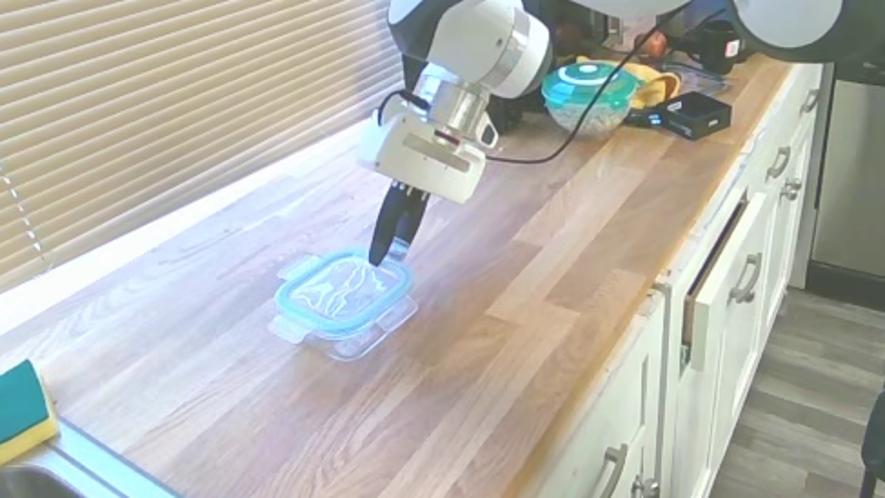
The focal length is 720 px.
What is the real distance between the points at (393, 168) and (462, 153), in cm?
12.1
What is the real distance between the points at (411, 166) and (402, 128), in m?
0.052
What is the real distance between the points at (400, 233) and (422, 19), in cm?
28.2
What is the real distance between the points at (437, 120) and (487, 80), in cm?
9.2
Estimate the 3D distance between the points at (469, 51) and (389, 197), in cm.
21.0
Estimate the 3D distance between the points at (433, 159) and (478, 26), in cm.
18.9
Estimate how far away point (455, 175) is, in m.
0.880
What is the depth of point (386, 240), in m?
0.828
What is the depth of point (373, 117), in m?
0.781
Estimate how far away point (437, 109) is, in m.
0.813
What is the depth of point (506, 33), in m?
0.732
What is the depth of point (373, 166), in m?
0.765
